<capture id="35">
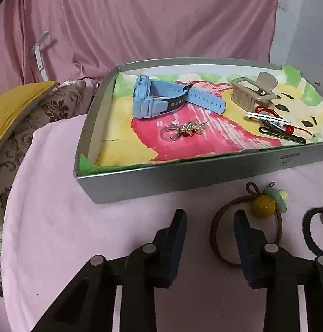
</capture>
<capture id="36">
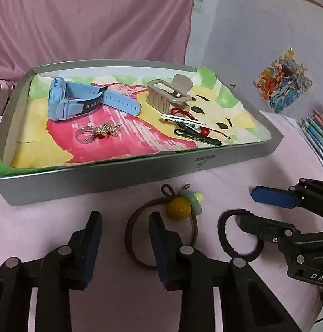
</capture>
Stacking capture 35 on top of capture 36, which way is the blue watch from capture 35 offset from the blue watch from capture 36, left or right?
right
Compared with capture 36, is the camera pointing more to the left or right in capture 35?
left
